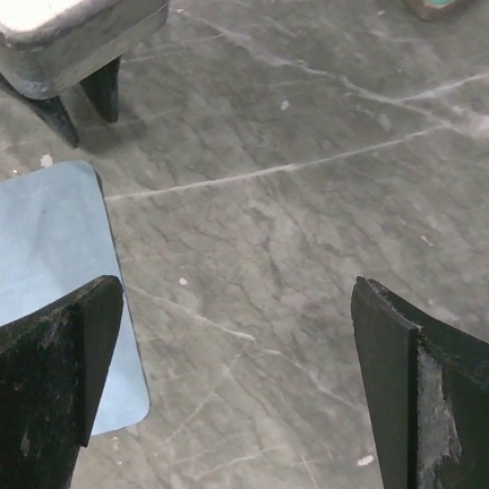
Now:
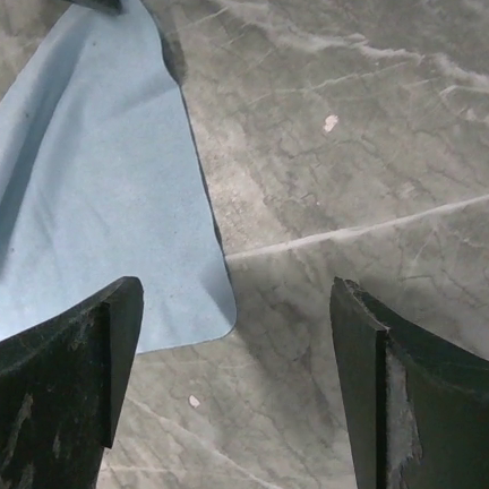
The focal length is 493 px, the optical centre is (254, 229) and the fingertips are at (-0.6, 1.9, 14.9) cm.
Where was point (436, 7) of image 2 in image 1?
[342, 54]
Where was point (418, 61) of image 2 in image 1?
[332, 78]
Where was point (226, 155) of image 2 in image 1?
[219, 118]
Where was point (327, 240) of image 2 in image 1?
[281, 170]
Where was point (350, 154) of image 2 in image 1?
[296, 123]
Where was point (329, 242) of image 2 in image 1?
[282, 172]
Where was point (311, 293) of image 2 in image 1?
[270, 202]
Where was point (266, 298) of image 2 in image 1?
[240, 206]
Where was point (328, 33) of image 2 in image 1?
[285, 57]
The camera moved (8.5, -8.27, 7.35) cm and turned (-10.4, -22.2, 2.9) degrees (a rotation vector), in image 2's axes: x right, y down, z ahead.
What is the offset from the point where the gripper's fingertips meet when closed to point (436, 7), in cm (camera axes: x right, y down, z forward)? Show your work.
In image 1: (342, 54)
Lens distortion: small
Corrected for the turn = (342, 54) rotated by (10.4, 22.2, -2.9) degrees = (573, -109)
Shift in x = 573 - 436 = 137 px
Pixels from centre = 573 - 254 = 319 px
Depth = (focal length × move right - pixels from centre × move ahead) / shift = (493 × 8.5 - 319 × 7.35) / 137 = (4190.5 - 2344.65) / 137 = 1845.85 / 137 = 13.5 cm
Right of the camera = (x - centre x) × depth / focal length = (436 - 254) × 13.5 / 493 = 5.0 cm
Down from the camera = (y - centre y) × depth / focal length = (7 - 229) × 13.5 / 493 = -6.1 cm
From the fingertips = (right, down, depth) - fingertips = (5.0, -6.1, 13.5) - (-0.6, 1.9, 14.9) = (5.6, -8.0, -1.4) cm
Would closing now pinch that exact spot? no
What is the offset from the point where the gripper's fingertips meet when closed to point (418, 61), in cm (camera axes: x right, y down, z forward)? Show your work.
In image 1: (332, 78)
Lens distortion: small
Corrected for the turn = (332, 78) rotated by (10.4, 22.2, -2.9) degrees = (557, -73)
Shift in x = 557 - 418 = 139 px
Pixels from centre = 557 - 254 = 303 px
Depth = (focal length × move right - pixels from centre × move ahead) / shift = (493 × 8.5 - 303 × 7.35) / 139 = (4190.5 - 2227.05) / 139 = 1963.45 / 139 = 14.1 cm
Right of the camera = (x - centre x) × depth / focal length = (418 - 254) × 14.1 / 493 = 4.7 cm
Down from the camera = (y - centre y) × depth / focal length = (61 - 229) × 14.1 / 493 = -4.8 cm
From the fingertips = (right, down, depth) - fingertips = (4.7, -4.8, 14.1) - (-0.6, 1.9, 14.9) = (5.3, -6.7, -0.8) cm
Would closing now pinch that exact spot? no
